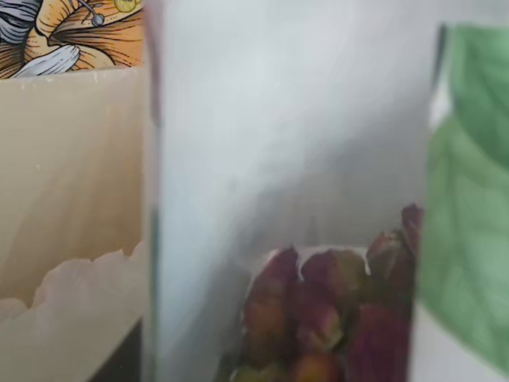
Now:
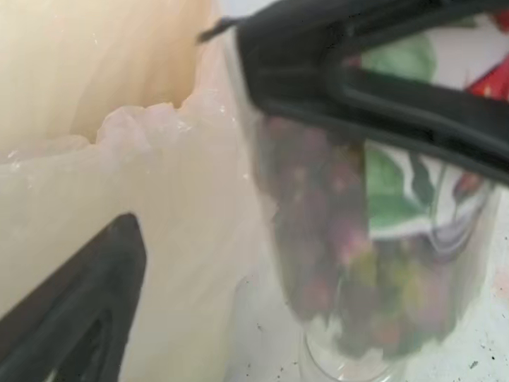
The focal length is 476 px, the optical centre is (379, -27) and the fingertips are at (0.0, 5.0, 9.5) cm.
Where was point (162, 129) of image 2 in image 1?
[109, 285]
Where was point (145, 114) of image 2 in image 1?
[91, 268]
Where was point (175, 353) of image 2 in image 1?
out of view
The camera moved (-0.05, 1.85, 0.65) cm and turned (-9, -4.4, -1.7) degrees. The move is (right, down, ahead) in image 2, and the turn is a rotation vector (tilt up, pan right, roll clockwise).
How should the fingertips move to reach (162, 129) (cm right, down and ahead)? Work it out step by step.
Same point in image 1: (109, 285)
Lens distortion: small, but non-square pixels can throw off triangulation
Estimated depth ≈ 21.0 cm
Right of the camera ≈ -9.6 cm
Down from the camera ≈ 6.5 cm
From the fingertips = (right, down, depth) - fingertips = (-9.6, 6.5, 21.0) - (0.0, 5.0, 9.5) = (-9.6, 1.5, 11.5) cm
Would the fingertips close on that exact spot? no
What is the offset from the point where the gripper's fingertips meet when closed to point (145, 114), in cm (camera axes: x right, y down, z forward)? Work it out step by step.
Same point in image 1: (91, 268)
Lens distortion: small, but non-square pixels can throw off triangulation
Estimated depth ≈ 21.4 cm
Right of the camera ≈ -10.5 cm
Down from the camera ≈ 5.9 cm
From the fingertips = (right, down, depth) - fingertips = (-10.5, 5.9, 21.4) - (0.0, 5.0, 9.5) = (-10.5, 0.9, 11.9) cm
Would the fingertips close on that exact spot? no
